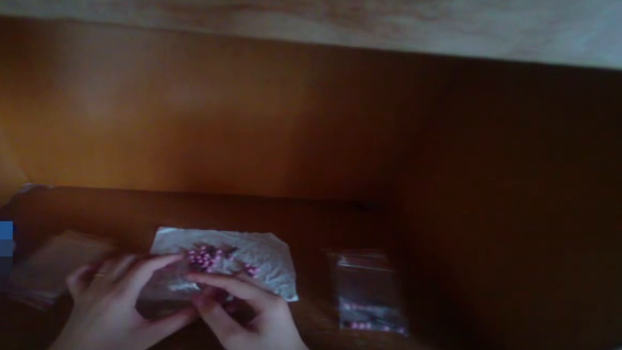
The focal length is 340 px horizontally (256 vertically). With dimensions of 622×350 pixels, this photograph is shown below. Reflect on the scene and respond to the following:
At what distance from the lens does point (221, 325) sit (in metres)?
0.23

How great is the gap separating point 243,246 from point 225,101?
0.834 ft

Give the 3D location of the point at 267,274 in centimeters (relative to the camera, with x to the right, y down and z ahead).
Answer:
(-5.0, 15.2, 37.4)

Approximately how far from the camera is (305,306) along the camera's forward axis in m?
0.35

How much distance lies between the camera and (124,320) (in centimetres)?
21.4

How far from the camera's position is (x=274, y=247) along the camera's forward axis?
0.42 m

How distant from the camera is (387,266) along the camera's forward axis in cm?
40.3

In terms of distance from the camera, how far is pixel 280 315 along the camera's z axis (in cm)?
24.2

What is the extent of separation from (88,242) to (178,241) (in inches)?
4.11

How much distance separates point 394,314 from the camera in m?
0.35

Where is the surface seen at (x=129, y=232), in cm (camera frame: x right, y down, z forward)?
(-23.5, 9.8, 39.7)

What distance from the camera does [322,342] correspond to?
0.30m

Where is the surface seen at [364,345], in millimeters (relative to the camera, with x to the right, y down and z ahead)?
(51, 216, 313)

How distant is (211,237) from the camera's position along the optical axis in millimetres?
417
